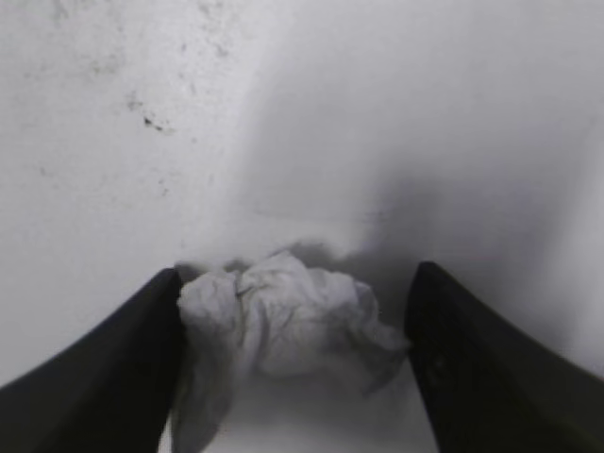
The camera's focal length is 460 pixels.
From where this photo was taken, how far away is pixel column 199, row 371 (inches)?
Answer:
4.2 inches, roughly.
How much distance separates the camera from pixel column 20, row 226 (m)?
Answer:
It's about 0.118 meters away.
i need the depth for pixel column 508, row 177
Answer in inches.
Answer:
4.4 inches from the camera.
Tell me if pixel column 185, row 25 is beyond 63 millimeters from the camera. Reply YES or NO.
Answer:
YES
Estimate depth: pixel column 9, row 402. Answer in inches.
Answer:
Roughly 2.6 inches.
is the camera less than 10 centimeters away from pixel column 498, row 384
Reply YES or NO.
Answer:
YES
